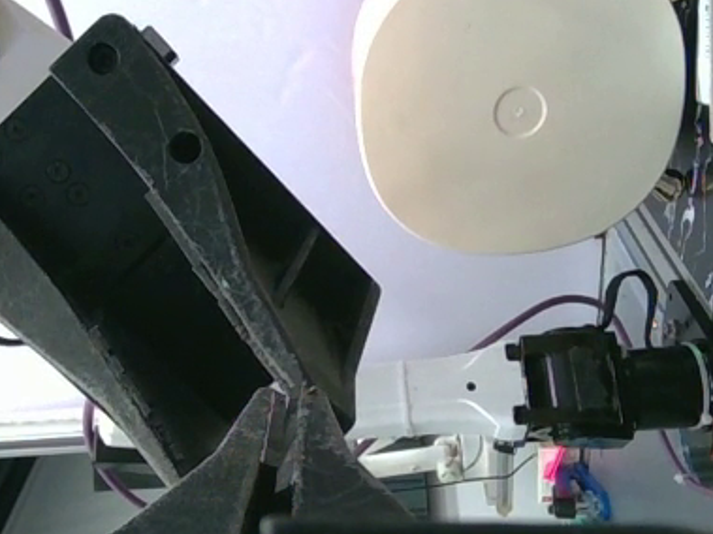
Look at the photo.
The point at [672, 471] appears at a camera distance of 71 cm.
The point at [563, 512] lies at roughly 100 cm from the camera.
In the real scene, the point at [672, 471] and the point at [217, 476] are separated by 70 cm, point to point.
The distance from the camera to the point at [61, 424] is 103 cm.
